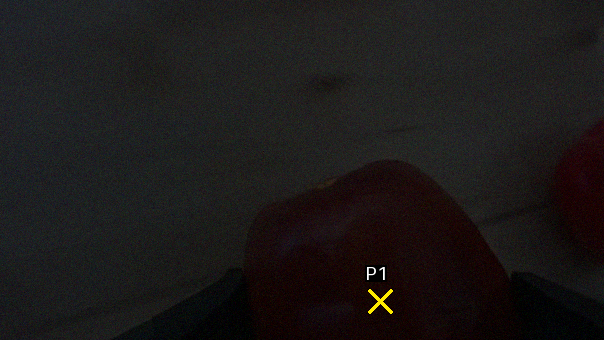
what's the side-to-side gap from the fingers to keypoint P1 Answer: Left by 0.3 centimetres
